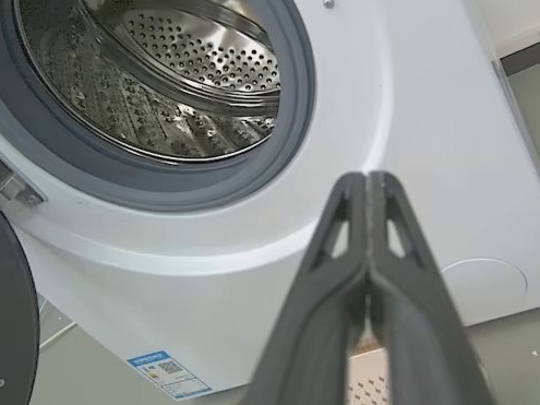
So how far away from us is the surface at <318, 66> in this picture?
Roughly 18.9 inches
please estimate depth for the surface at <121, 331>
Roughly 30.4 inches
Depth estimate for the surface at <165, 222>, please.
Roughly 25.4 inches
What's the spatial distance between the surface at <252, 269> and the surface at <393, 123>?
Roughly 10.1 inches
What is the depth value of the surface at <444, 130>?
Roughly 18.7 inches
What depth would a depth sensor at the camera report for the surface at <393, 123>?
Roughly 18.9 inches
